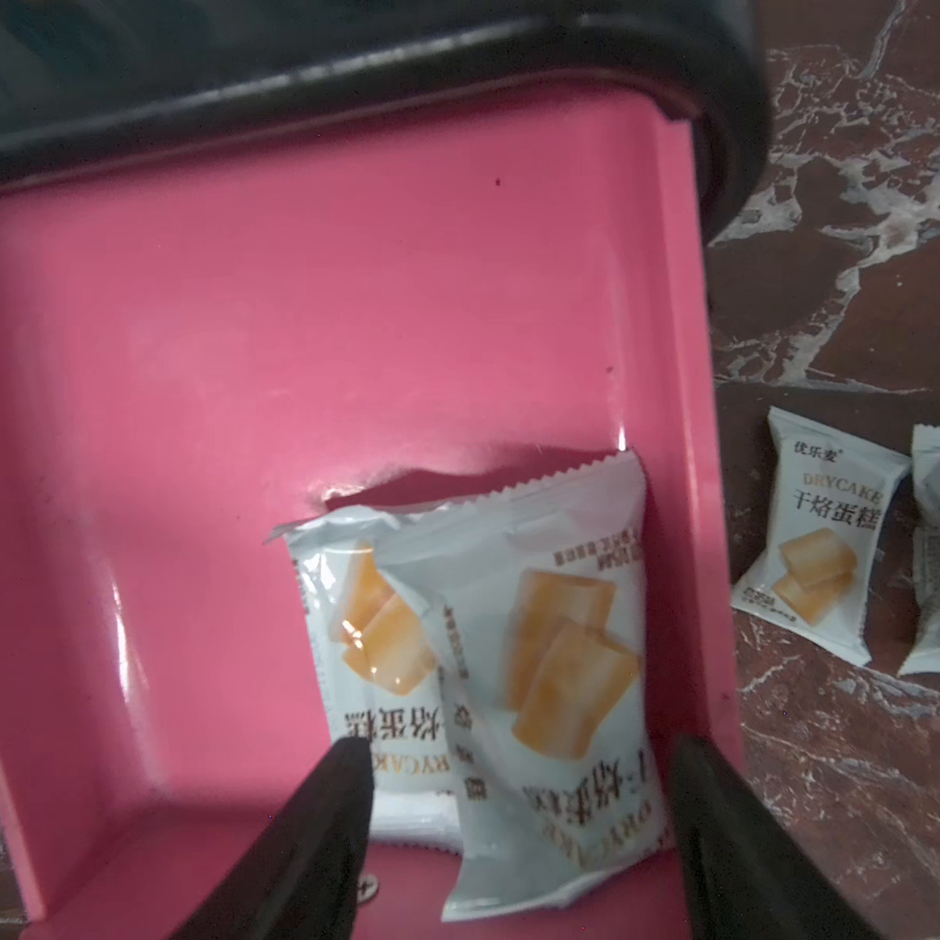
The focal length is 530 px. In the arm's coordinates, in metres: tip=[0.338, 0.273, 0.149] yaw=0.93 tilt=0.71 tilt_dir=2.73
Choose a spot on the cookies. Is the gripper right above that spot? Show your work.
Cookies: pixel (560, 651)
Where the gripper would land: (526, 756)
Gap right in the picture ≈ 0.007 m
Gap up in the picture ≈ 0.018 m
Picture right, in the arm's axes = (cos(yaw), sin(yaw)) = (cos(0.93), sin(0.93)) = (0.598, 0.802)
Picture up, in the arm's axes = (-sin(yaw), cos(yaw)) = (-0.802, 0.598)
Move = gap right × picture right + gap up × picture up = 0.007 × (0.598, 0.802) + 0.018 × (-0.802, 0.598) = (-0.010, 0.016) m
New position = tip + move = (0.338, 0.273) + (-0.010, 0.016) = (0.328, 0.289) m
Length of the move = √((-0.010)² + 0.016²) = 0.019 m
Lined up (within 0.02 m)? 0.019 < 0.02, so yes
